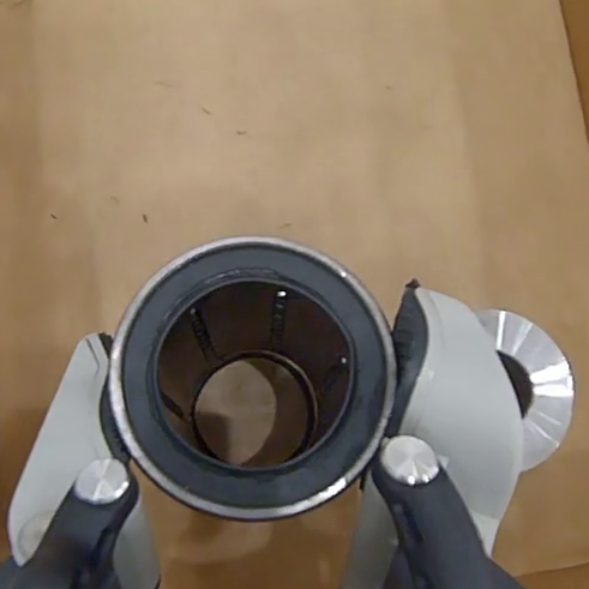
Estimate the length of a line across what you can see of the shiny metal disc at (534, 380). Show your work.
Physical size ≈ 3.3 cm
Edges: (516, 315), (555, 451)
Size in pixels = √((555 - 516)² + (451 - 315)²) = 141 px
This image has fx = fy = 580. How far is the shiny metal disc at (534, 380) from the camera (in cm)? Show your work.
Depth = focal length × physical size / size in pixels = 580 × 3.3 / 141 = 13.6 cm
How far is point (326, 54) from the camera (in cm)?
19.3
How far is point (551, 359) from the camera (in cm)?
13.3
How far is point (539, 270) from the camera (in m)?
0.189
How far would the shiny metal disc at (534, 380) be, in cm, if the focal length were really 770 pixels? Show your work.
Depth = focal length × physical size / size in pixels = 770 × 3.3 / 141 = 18.0 cm
